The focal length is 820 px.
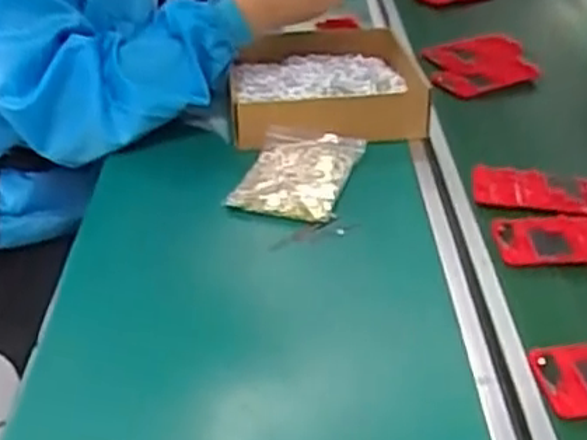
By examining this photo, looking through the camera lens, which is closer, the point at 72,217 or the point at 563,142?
the point at 72,217

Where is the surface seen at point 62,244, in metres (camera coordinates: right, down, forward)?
(-0.258, 0.027, 0.926)

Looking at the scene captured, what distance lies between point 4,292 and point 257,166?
353mm

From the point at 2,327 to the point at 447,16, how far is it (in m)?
0.936

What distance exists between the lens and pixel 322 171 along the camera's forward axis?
753 millimetres

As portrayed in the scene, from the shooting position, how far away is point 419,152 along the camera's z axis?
85.9cm

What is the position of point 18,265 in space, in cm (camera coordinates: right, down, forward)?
(-30.6, 5.1, 92.3)

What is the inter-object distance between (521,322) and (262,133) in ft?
1.100

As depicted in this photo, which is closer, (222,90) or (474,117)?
(222,90)

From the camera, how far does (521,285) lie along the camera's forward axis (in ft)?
2.222

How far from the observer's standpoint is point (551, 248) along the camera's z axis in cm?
67.4

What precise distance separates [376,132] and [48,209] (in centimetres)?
38.8

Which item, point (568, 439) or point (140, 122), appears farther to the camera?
point (140, 122)

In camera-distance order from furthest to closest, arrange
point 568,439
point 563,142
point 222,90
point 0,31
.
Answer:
point 563,142
point 222,90
point 0,31
point 568,439

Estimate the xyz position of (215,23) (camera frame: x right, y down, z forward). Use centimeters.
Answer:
(-8.0, -20.0, 84.1)

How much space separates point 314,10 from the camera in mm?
1009

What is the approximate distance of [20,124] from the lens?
826 mm

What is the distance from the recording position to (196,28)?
0.809 metres

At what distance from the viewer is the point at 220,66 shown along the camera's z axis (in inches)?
34.19

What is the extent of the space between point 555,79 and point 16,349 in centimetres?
72.9

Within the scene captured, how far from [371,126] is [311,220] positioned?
16.1 centimetres

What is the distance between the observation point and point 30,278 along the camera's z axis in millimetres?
917

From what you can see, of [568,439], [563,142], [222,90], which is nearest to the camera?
[568,439]
